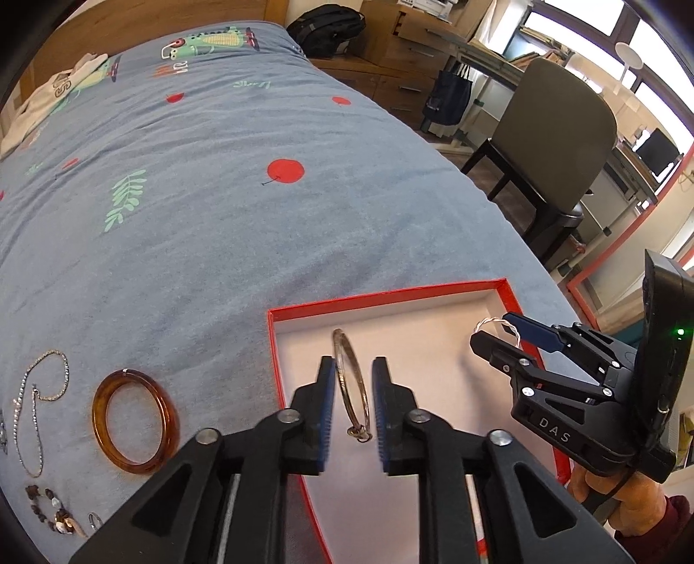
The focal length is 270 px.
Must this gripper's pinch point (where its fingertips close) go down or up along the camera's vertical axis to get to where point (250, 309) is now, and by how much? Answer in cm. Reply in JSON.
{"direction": "up", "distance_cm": 2.4}

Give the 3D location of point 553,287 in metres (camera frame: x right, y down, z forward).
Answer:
(0.302, -0.013, 0.319)

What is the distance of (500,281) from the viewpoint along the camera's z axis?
0.212 metres

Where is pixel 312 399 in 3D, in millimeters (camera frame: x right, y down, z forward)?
(-14, 37, 89)

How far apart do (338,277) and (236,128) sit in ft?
0.959

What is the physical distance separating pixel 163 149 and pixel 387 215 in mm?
319

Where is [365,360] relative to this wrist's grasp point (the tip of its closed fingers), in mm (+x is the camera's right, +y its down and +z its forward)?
(10, 13, 64)

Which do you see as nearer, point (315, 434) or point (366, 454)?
point (315, 434)

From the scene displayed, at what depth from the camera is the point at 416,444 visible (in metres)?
0.071

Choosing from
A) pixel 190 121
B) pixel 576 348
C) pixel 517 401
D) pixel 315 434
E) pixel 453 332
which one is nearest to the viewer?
pixel 315 434

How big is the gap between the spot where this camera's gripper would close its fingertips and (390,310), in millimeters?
84

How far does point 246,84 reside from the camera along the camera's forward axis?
40.7 centimetres

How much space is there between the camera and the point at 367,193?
287 millimetres

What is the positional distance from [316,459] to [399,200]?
11.20 inches

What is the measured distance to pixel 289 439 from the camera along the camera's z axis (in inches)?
2.81

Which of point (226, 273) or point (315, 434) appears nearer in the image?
point (315, 434)

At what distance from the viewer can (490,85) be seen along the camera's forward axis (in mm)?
1070

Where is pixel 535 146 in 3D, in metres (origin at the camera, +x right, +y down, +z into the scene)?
(0.613, -0.501, 0.638)

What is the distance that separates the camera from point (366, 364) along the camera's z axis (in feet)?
0.633

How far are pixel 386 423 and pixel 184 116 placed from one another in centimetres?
50.3

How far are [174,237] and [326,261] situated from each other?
14.7cm

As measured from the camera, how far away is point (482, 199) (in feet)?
1.221

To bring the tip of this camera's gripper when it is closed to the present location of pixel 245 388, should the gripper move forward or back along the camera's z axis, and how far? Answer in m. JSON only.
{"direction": "forward", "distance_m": 0.033}

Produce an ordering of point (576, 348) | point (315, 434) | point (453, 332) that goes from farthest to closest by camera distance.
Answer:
point (453, 332) → point (576, 348) → point (315, 434)

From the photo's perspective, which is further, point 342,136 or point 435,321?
point 342,136

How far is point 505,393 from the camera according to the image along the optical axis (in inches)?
8.03

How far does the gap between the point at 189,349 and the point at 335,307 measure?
111mm
